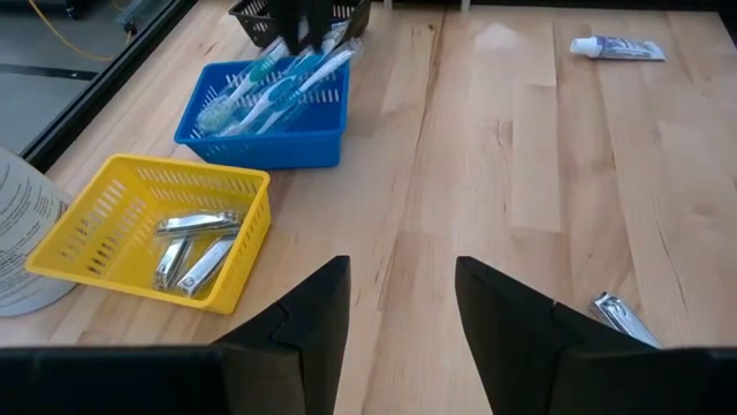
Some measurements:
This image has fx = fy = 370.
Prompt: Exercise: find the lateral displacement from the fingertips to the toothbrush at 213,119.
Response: Something like 157 millimeters to the left.

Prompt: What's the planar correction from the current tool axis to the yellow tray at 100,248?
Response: You'd move 241 millimeters to the left and 82 millimeters down.

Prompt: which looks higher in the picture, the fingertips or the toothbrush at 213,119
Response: The toothbrush at 213,119 is higher in the picture.

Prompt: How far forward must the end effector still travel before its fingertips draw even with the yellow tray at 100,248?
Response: About 186 millimeters along the axis.

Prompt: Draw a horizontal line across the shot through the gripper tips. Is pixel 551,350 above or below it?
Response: Pixel 551,350 appears below the gripper tips in the shot.

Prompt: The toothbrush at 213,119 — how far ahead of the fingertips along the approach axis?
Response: About 253 millimeters along the axis.

